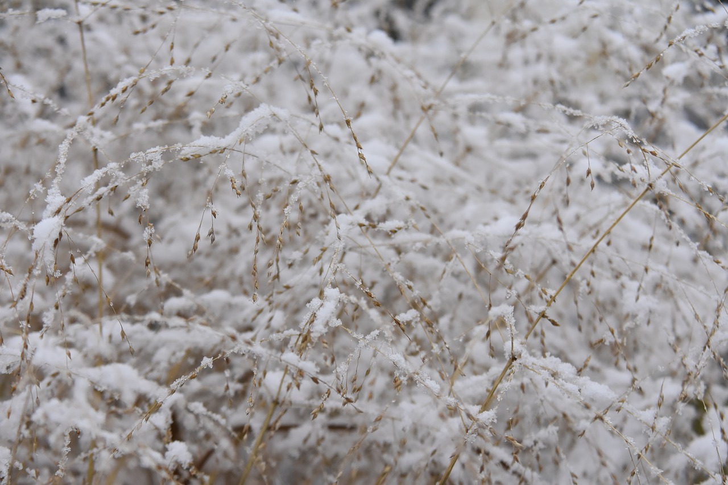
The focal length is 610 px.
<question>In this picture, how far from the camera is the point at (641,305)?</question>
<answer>0.311 metres, roughly.</answer>
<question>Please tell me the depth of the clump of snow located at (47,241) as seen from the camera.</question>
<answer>It's roughly 0.243 metres from the lens.</answer>
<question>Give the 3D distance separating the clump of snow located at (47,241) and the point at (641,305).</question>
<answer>Estimated: 0.277 metres.</answer>
